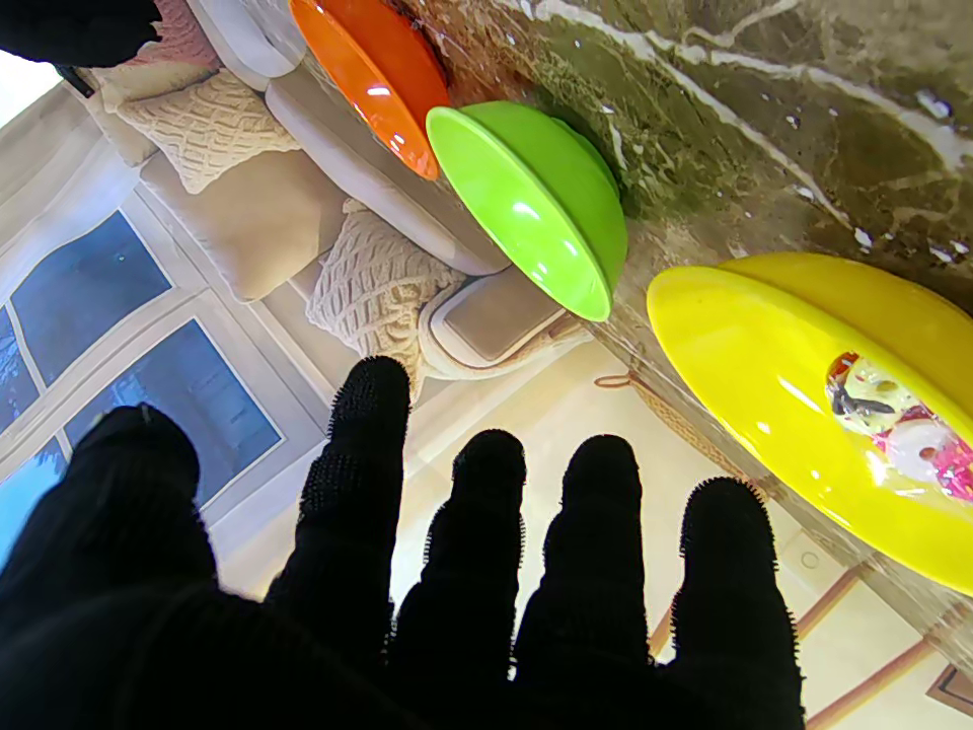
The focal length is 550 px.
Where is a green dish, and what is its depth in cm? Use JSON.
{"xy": [529, 175], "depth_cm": 24.5}
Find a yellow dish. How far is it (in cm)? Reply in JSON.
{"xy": [777, 302], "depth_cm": 15.2}
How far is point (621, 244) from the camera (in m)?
0.284
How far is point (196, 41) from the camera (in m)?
0.883
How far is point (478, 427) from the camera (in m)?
0.576
